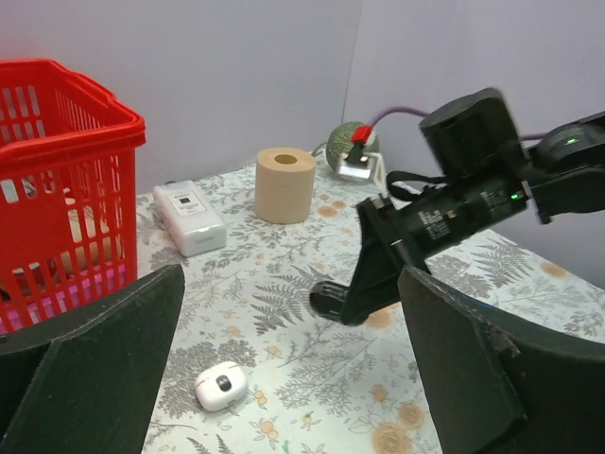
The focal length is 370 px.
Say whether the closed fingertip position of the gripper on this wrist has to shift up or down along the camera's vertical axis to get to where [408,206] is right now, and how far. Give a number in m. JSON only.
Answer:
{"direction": "up", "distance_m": 0.041}

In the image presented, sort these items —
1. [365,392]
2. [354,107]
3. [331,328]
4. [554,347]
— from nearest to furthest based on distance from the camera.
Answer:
1. [554,347]
2. [365,392]
3. [331,328]
4. [354,107]

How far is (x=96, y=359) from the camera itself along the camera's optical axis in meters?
0.087

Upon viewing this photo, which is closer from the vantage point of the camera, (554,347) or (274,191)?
(554,347)

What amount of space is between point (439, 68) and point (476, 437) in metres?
0.815

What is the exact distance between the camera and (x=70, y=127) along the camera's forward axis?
1.698 ft

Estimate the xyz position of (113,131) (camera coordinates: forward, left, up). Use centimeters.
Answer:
(35.3, 17.4, 9.4)

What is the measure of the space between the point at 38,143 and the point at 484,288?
0.610 metres

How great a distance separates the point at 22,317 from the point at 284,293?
1.029 feet

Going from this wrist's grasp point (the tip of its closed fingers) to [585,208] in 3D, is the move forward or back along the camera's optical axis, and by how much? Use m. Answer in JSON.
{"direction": "forward", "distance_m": 0.142}

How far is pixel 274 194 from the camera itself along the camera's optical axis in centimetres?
64.0

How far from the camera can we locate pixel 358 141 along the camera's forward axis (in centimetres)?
36.8

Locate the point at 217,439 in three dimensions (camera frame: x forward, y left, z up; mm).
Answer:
(363, 76, -206)

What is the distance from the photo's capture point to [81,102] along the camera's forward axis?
468 mm

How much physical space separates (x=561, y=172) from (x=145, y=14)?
0.630m

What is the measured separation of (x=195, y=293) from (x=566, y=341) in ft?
1.595

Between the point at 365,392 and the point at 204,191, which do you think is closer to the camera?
the point at 365,392

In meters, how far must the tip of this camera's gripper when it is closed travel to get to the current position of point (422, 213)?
0.234

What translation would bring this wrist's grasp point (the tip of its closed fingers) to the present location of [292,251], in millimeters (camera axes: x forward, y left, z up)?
(465, 3, -16)

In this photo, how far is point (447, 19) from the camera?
71.7cm

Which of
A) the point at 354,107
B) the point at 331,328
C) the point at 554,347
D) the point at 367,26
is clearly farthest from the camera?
the point at 354,107

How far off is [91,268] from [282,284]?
9.93 inches

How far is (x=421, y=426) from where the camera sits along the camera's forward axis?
39.2 centimetres

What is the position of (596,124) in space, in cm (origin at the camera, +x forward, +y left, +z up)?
(30.1, -24.8, 8.7)

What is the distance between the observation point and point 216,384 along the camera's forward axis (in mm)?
383

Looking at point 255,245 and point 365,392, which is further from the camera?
point 255,245

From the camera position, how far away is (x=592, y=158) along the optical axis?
0.286 m
